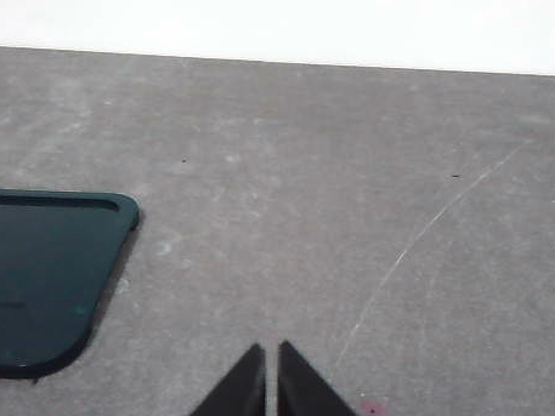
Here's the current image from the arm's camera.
Operator: How far are the point at (270,252) and the point at (234,386) from each other, in inches? Round it.
Robot: 10
Operator: In this picture, how far from the camera is the point at (327,255), in inches? Round it.
Robot: 14
Operator: Which lies at the greater depth: the point at (270,252) or the point at (545,177)?
Robot: point at (545,177)
Operator: Check which of the point at (385,354) and the point at (234,386) is farther from the camera.
Robot: point at (385,354)
Operator: which one is more distant the point at (102,352) or the point at (296,294)
Robot: point at (296,294)
